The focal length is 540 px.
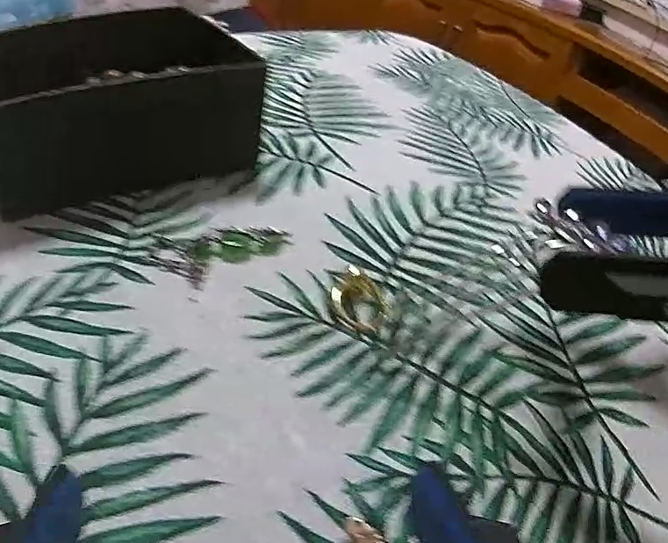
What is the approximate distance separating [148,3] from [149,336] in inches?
85.25

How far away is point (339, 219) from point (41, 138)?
5.23 inches

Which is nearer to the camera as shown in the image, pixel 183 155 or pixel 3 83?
pixel 183 155

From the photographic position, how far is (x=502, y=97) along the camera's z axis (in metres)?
0.431

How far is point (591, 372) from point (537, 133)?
24.1 cm

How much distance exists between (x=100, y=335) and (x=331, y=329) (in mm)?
80

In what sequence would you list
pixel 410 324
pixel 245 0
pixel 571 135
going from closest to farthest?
pixel 410 324 < pixel 571 135 < pixel 245 0

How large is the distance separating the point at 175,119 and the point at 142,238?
0.055 meters

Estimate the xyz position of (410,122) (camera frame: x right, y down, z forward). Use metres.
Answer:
(0.052, -0.098, 0.346)

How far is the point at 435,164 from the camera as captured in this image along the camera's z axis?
304mm

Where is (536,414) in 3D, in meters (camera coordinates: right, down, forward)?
(0.073, 0.048, 0.178)

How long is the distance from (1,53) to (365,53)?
301mm

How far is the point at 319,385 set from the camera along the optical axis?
170 millimetres

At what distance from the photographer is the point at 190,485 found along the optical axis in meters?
0.135

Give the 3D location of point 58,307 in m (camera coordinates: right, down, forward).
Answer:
(-0.097, 0.011, 0.174)

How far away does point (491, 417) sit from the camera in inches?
6.80

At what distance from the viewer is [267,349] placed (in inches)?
6.99

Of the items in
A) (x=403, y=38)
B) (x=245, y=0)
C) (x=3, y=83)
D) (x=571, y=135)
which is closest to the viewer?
(x=3, y=83)

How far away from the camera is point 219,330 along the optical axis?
0.180 meters

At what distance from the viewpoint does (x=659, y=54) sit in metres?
1.293

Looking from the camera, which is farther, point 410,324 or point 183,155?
point 183,155

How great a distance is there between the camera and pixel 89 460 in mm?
133

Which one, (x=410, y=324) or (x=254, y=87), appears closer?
(x=410, y=324)
